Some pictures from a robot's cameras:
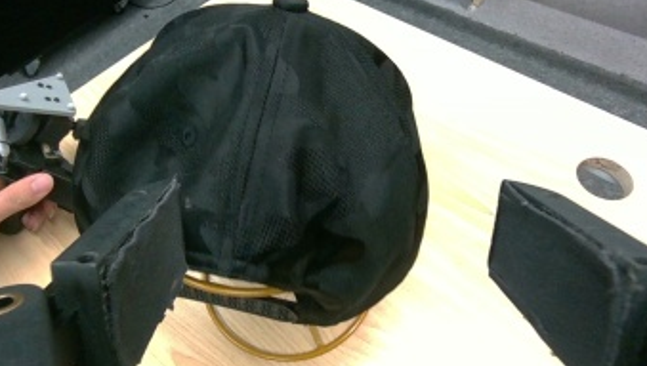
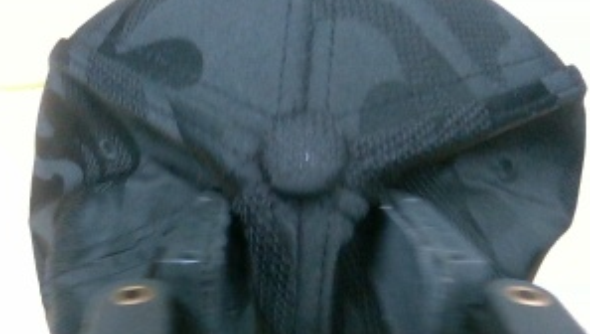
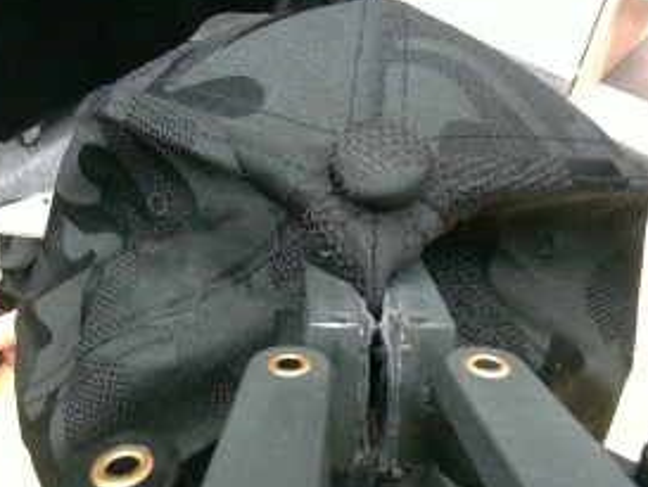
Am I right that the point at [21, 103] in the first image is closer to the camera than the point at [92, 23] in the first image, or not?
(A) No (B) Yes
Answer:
(B)
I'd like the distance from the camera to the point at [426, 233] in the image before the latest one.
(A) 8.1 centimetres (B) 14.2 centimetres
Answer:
(A)
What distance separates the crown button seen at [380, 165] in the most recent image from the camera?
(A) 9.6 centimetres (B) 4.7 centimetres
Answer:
(A)
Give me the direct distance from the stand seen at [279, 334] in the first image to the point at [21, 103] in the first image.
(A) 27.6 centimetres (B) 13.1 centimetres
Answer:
(A)
